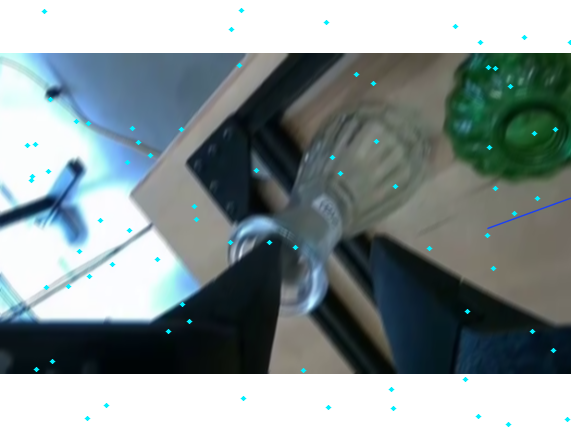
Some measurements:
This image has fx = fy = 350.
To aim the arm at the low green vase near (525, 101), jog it 76mm to the right and 42mm up.
